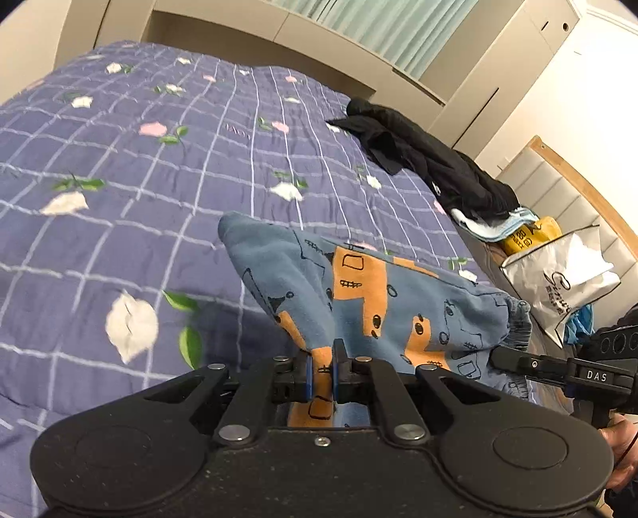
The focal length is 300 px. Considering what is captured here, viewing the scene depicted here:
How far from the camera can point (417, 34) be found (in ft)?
5.012

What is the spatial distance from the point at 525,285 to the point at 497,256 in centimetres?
17.0

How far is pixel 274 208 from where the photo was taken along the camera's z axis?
361 millimetres

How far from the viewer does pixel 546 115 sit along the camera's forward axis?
139.1cm

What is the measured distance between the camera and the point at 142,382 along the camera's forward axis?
156mm

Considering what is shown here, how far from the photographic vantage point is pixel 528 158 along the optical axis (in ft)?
4.403

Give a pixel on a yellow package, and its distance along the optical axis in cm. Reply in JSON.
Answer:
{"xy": [526, 235], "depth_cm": 90.3}

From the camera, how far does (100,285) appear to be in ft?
0.588

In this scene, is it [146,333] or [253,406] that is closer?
[253,406]

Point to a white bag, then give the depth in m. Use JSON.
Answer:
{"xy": [566, 274], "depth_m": 0.626}

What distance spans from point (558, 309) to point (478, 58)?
1.677 metres

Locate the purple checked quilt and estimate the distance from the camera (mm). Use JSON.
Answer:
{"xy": [119, 167], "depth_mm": 266}

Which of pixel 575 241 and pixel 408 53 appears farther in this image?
pixel 408 53

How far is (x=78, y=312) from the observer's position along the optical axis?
0.515ft

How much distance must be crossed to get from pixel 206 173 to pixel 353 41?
147.4 cm

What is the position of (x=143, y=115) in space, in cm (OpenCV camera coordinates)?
(-28.2, -25.0, 35.8)

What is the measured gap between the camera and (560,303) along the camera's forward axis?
0.640 m

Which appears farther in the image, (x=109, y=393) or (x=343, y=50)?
(x=343, y=50)

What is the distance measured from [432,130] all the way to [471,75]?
0.496 metres

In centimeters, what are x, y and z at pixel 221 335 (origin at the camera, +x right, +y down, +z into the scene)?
(-7.7, 4.6, 21.4)
